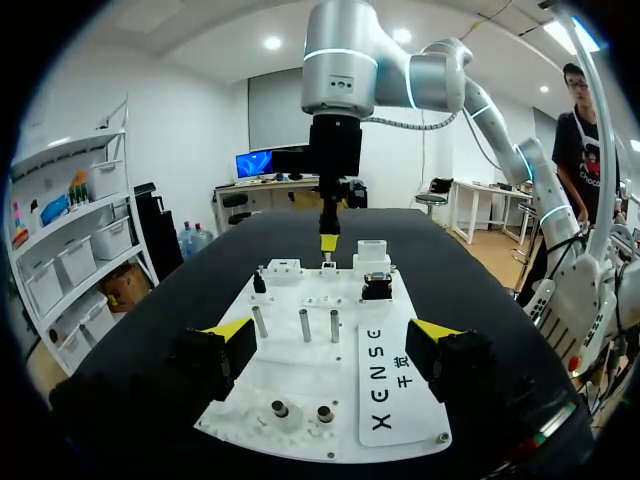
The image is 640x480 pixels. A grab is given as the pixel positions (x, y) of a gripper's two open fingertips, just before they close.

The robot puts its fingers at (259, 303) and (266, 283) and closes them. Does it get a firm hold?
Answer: Yes

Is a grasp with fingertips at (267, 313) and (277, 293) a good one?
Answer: No

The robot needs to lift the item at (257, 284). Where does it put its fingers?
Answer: [[253, 303], [267, 283]]

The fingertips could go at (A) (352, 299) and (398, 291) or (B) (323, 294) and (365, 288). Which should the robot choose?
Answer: A

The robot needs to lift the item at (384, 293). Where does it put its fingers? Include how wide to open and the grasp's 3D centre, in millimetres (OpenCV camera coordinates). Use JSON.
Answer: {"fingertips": [[349, 296], [401, 292]], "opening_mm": 70, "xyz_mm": [61, 66, 268]}

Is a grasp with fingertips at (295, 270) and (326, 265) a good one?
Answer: No

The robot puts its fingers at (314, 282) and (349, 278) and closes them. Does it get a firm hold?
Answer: No

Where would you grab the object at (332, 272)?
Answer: [[316, 272], [342, 273]]

